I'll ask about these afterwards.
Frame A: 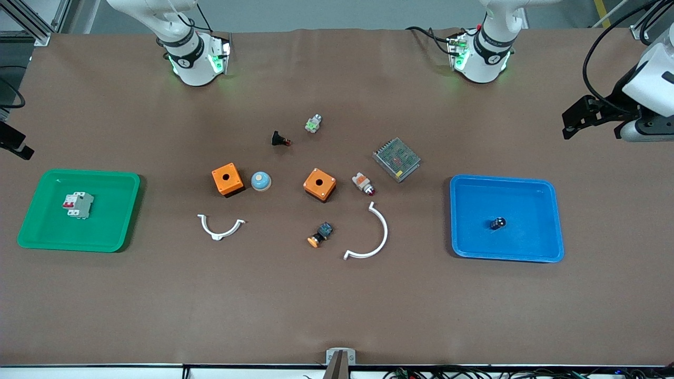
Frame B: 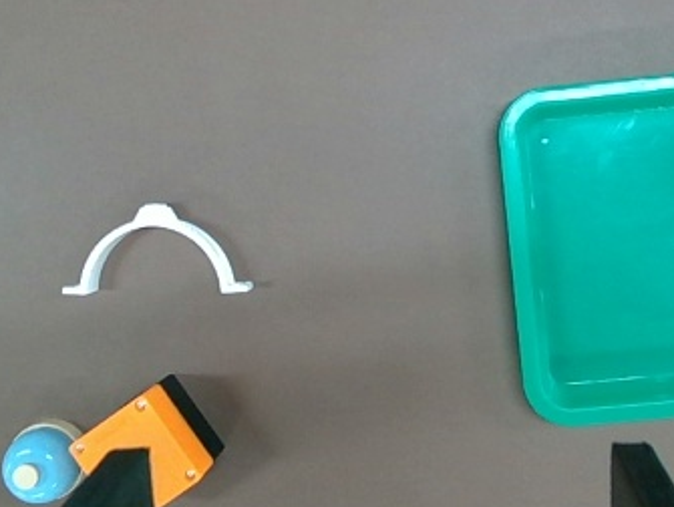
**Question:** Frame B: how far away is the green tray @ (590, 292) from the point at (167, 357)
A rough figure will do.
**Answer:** Estimated: 14 in.

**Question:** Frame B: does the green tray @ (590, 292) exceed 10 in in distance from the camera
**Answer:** Yes.

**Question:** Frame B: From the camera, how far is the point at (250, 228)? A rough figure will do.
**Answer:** 26 in.

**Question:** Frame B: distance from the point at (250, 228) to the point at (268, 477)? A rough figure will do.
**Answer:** That's roughly 8 in.

